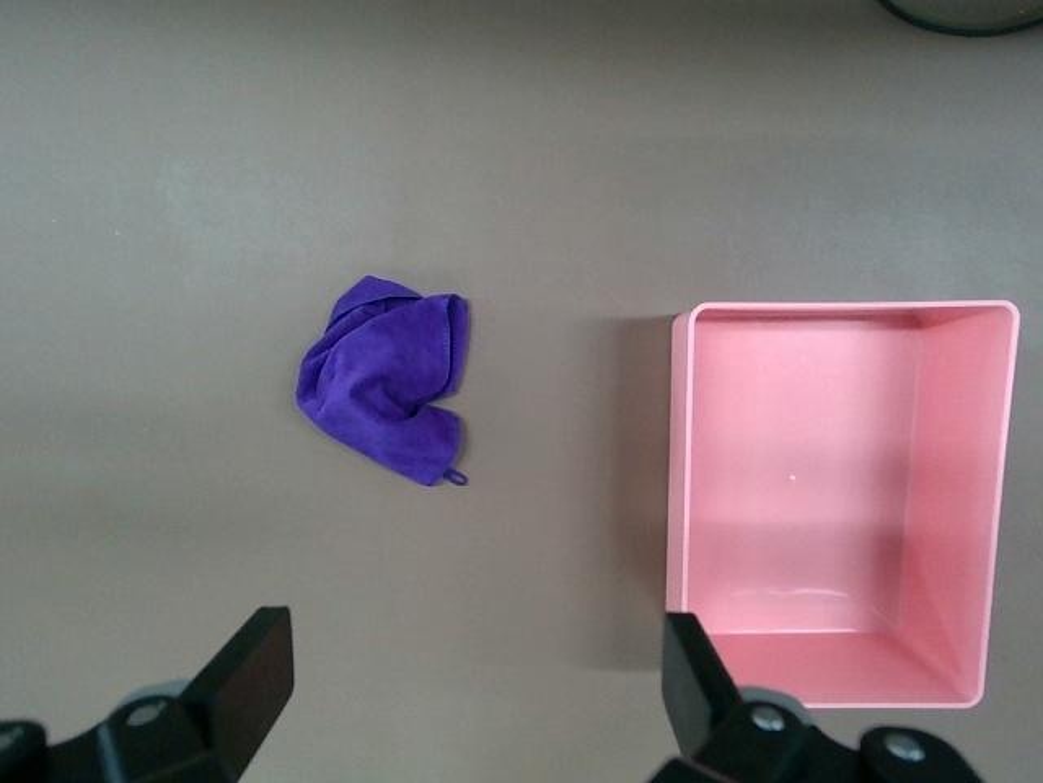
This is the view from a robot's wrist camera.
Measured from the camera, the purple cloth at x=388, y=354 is 20.6 inches away.
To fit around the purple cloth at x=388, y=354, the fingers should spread 5.4 inches.
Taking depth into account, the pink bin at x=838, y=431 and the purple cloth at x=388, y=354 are 15.9 inches apart.
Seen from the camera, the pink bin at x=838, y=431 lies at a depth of 22.3 inches.
